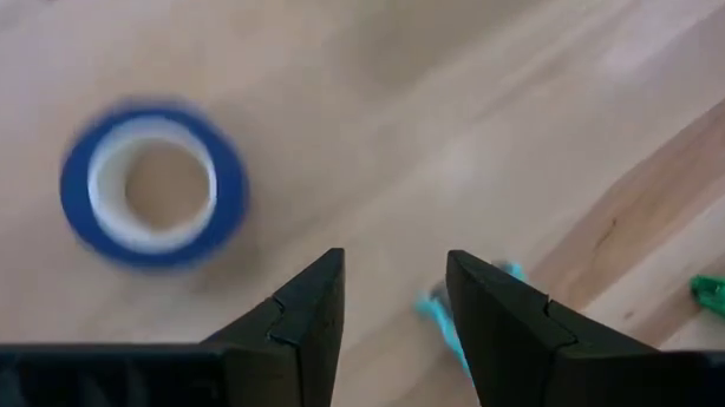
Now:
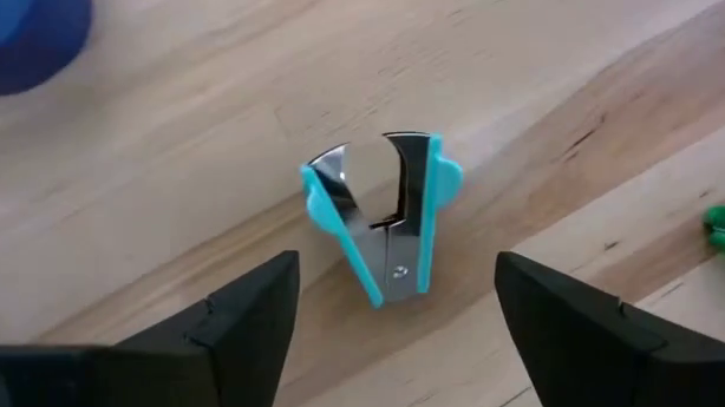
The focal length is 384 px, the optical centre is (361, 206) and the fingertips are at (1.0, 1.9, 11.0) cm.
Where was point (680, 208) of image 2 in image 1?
[672, 281]
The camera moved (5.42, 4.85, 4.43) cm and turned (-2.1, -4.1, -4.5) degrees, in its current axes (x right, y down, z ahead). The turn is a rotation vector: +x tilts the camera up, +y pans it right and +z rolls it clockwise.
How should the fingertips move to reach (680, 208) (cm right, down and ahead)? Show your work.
In image 1: (672, 281)
Lens distortion: small
Without the rotation = (672, 281) rotated by (2.1, 4.1, 4.5) degrees = (711, 297)
Parallax in y = 297 - 208 = 89 px
Pixels from centre = 297 - 206 = 91 px
Depth = (focal length * move down - pixels from centre * move ahead) / parallax = (384 * 4.85 - 91 * 4.43) / 89 = (1862.4 - 403.13) / 89 = 1459.27 / 89 = 16.4 cm
Right of the camera ≈ 13.8 cm
Down from the camera ≈ 0.1 cm
Offset = (right, down, depth) - fingertips = (13.8, 0.1, 16.4) - (1.0, 1.9, 11.0) = (12.8, -1.8, 5.4) cm
Between the fingers? no
